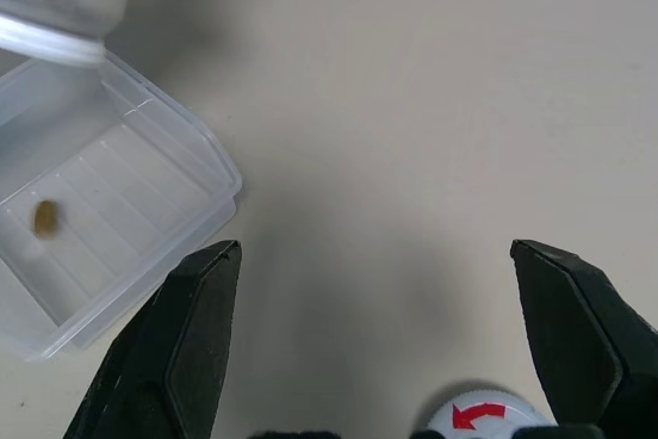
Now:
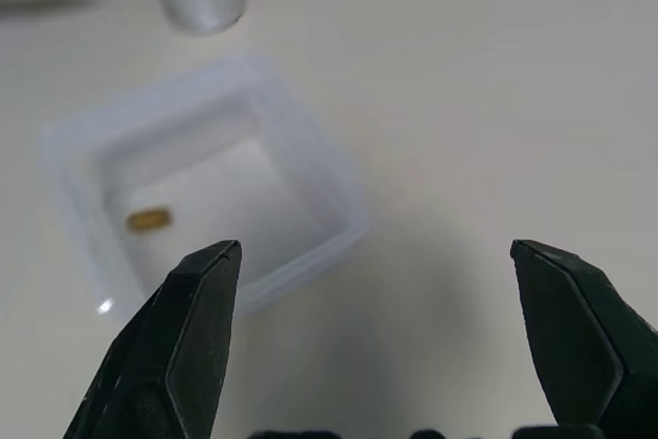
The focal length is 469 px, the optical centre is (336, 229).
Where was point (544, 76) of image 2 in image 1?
out of view
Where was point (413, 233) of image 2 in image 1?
[322, 178]
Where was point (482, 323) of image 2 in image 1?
[402, 250]
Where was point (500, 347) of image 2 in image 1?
[423, 269]
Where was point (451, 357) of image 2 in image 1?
[378, 289]
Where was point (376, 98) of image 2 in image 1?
[263, 51]
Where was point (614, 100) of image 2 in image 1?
[497, 9]
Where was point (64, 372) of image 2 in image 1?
out of view
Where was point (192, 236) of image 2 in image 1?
[98, 230]
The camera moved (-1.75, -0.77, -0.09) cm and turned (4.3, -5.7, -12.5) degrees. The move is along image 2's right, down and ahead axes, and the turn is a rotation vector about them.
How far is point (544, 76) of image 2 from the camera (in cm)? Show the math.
Same point in image 1: out of view, so can't triangulate
Estimated depth ~ 28.4 cm
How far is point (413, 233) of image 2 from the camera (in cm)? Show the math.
Same point in image 1: (322, 178)
Lens distortion: small
Without the rotation = (322, 178) rotated by (-4.3, 5.7, 12.5) degrees = (376, 216)
Disparity in x = 376 - 413 = -37 px
Pixels from centre = 376 - 336 = 40 px
Depth = (focal length * move right - pixels from centre * move ahead) / disparity = (469 * (-1.75) - 40 * (-0.09)) / (-37) = (-820.75 - (-3.6)) / (-37) = -817.15 / (-37) = 22.1 cm
